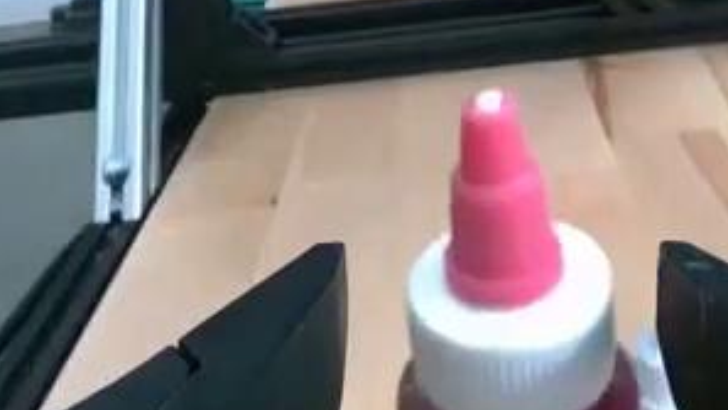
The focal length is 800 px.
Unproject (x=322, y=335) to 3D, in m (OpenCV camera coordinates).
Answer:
(-0.004, 0.014, 0.091)

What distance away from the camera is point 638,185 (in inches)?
11.06

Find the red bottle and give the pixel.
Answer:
(508, 371)

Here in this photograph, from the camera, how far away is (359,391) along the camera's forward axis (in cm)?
22.1

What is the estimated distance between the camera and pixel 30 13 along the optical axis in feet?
10.56

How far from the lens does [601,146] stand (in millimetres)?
308

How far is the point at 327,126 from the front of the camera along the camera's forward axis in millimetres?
361

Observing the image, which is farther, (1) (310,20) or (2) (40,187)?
(2) (40,187)

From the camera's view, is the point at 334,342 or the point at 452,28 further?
the point at 452,28

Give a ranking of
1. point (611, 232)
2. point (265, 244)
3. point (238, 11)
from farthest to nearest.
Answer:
point (238, 11), point (265, 244), point (611, 232)

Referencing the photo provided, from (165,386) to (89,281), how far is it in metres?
0.23

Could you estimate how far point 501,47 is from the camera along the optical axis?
0.38m

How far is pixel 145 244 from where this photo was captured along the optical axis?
0.994ft

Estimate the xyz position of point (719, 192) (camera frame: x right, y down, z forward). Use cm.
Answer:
(12.5, -0.4, 26.8)

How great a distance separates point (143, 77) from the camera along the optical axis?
0.34 metres

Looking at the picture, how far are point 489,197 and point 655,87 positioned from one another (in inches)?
11.09

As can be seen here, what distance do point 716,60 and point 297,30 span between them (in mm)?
218

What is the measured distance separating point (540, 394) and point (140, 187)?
25.8 centimetres
